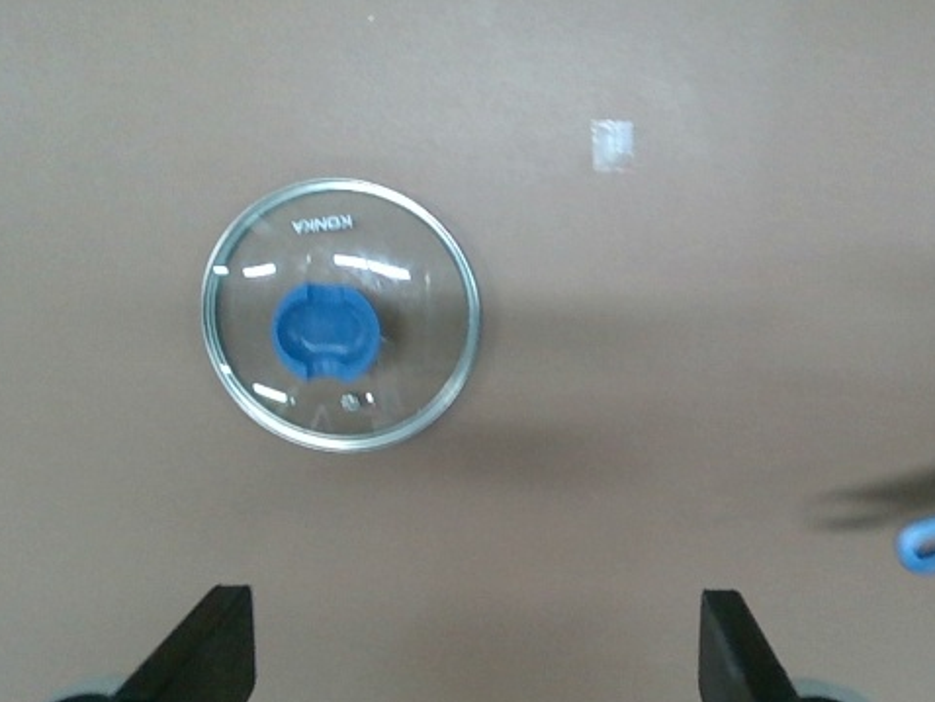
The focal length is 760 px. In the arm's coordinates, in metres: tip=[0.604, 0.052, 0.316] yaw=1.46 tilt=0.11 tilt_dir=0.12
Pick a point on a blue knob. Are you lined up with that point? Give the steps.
Blue knob: at (323, 327)
Spot straight below the gripper: (498, 318)
Gap right in the picture ≈ -0.097 m
Gap up in the picture ≈ 0.007 m
Picture right, in the arm's axes = (cos(yaw), sin(yaw)) = (cos(1.46), sin(1.46)) = (0.111, 0.994)
Picture up, in the arm's axes = (-sin(yaw), cos(yaw)) = (-0.994, 0.111)
Move = gap right × picture right + gap up × picture up = -0.097 × (0.111, 0.994) + 0.007 × (-0.994, 0.111) = (-0.018, -0.096) m
New position = tip + move = (0.604, 0.052) + (-0.018, -0.096) = (0.586, -0.044) m
Distance to move = √((-0.018)² + (-0.096)²) = 0.098 m
Lined up (within 0.02 m)? 0.098 ≥ 0.02, so no
